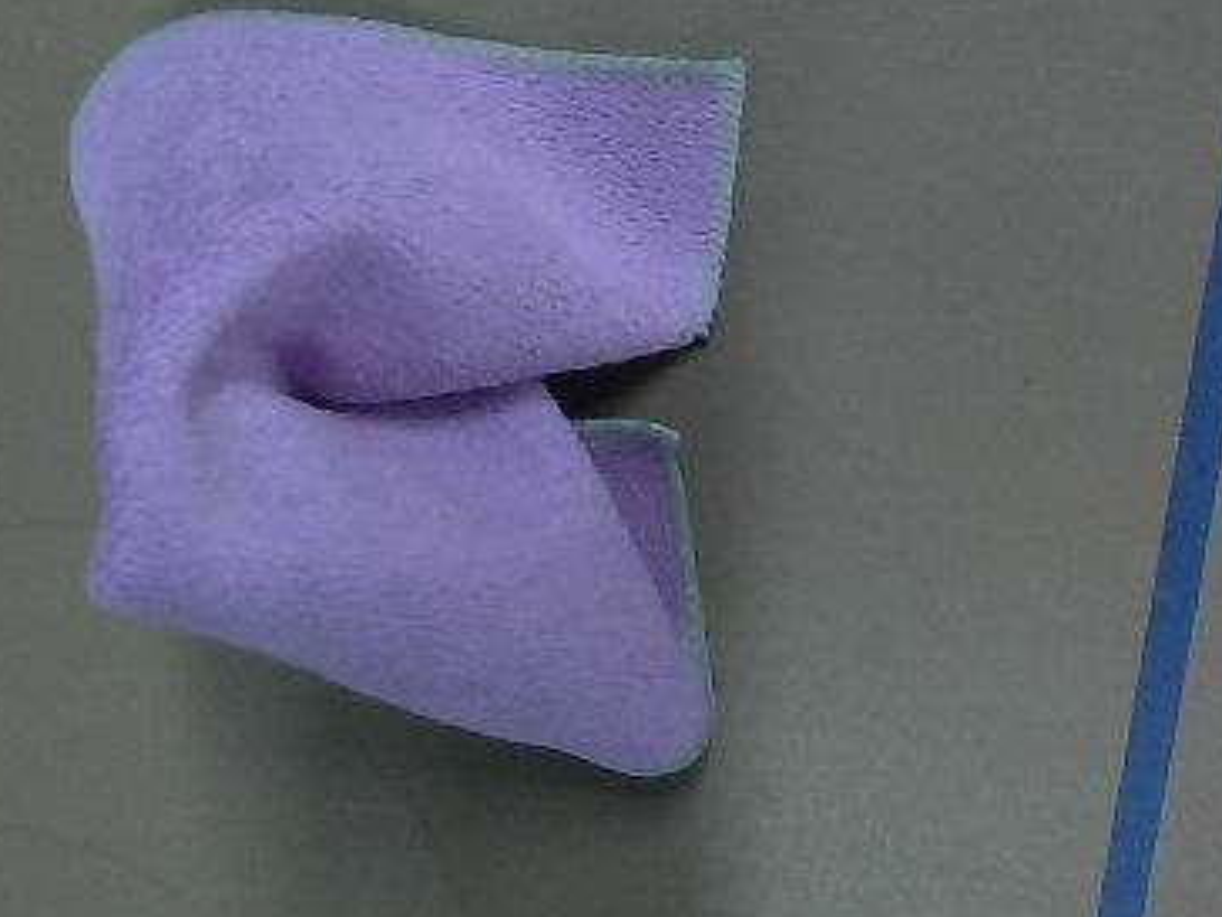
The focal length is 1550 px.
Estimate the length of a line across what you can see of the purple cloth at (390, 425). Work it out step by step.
Actual size: about 13.8 cm
Edges: (377, 698), (410, 30)
Size in the image = sqrt((410 - 377)^2 + (698 - 30)^2) = 669 px
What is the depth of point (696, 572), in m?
0.35
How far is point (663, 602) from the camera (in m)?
0.34
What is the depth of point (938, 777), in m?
0.35
